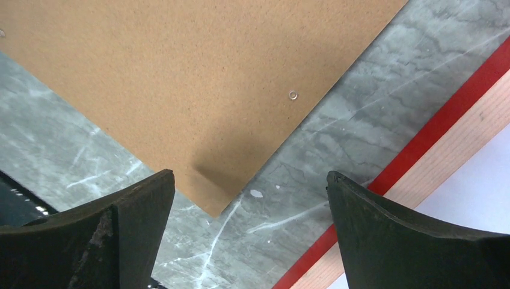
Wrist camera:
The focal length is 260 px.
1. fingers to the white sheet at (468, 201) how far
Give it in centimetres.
11.9 cm
